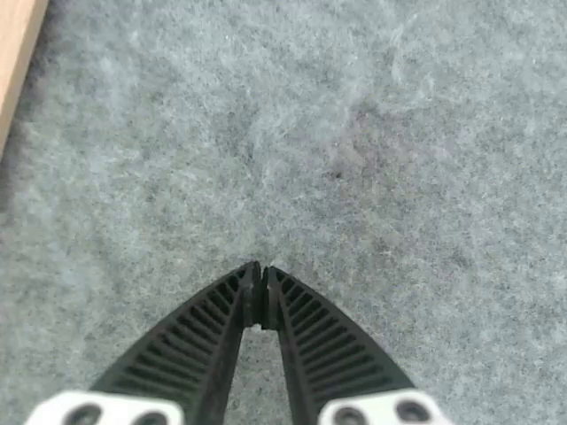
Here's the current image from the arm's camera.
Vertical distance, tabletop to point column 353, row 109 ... 0.0cm
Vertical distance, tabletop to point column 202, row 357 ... 4.8cm
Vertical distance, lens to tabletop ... 14.2cm
